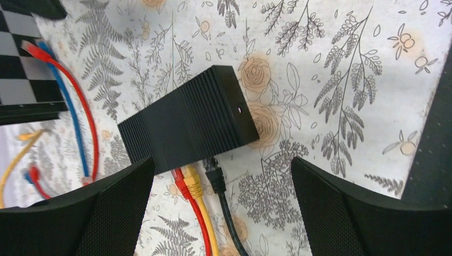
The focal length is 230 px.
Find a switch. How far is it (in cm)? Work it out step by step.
Position in the image: (186, 123)
Edge pixels: (173, 90), (199, 160)
Span in the image = √((199 - 173)² + (160 - 90)²) = 75 px
Actual span ≈ 6.4 cm
Distance from the camera = focal length · actual span / span in the image = 230 · 6.4 / 75 = 19.6 cm
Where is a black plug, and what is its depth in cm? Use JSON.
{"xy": [215, 177], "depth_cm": 20.3}
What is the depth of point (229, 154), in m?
0.211
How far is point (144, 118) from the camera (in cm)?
22.3
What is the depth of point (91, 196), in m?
0.080
